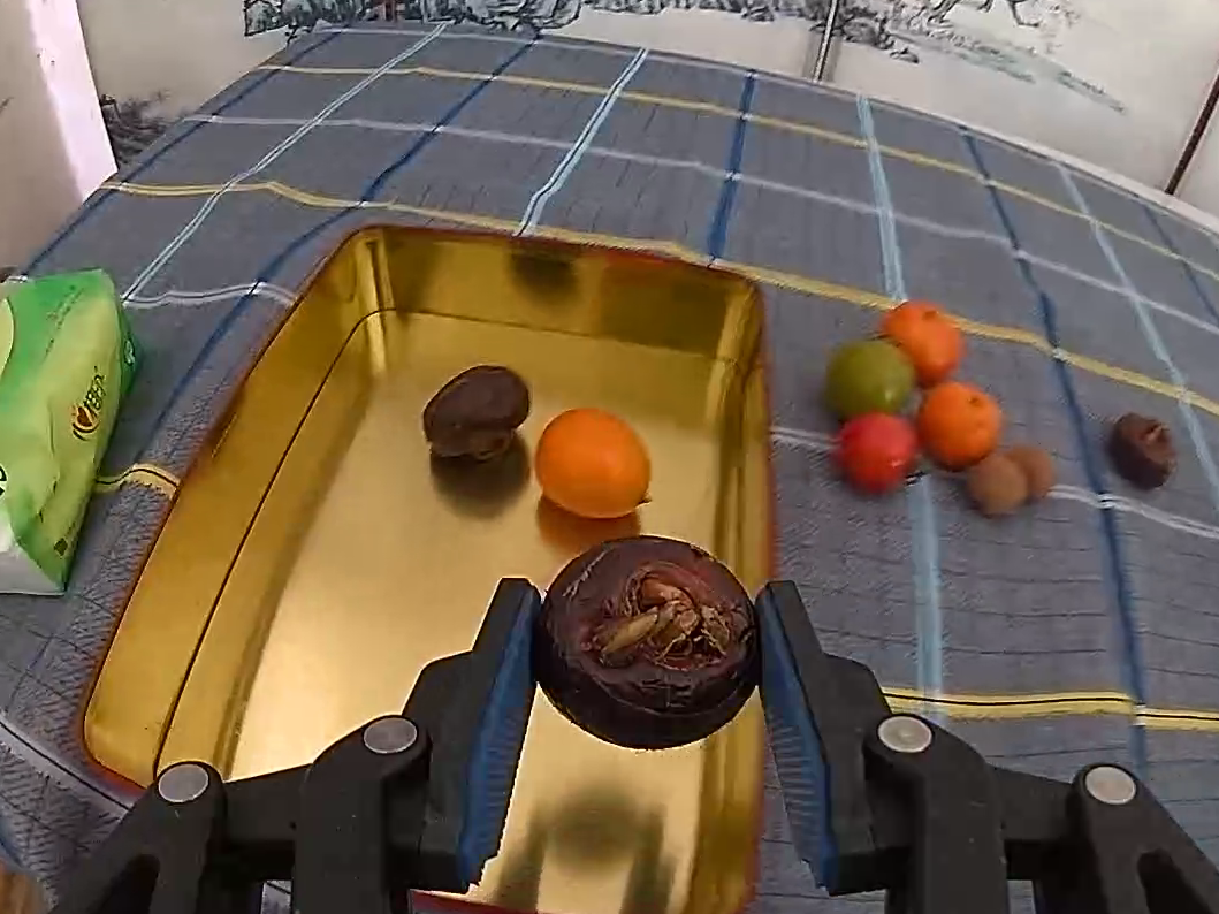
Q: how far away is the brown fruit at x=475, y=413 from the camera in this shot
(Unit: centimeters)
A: 24.5 cm
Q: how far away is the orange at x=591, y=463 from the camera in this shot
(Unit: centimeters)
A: 23.4 cm
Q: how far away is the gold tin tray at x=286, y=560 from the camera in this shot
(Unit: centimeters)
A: 22.4 cm
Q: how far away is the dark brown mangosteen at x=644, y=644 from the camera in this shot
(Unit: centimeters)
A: 10.2 cm
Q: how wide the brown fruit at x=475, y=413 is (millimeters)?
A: 41 mm
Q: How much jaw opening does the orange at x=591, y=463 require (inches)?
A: 1.5 in
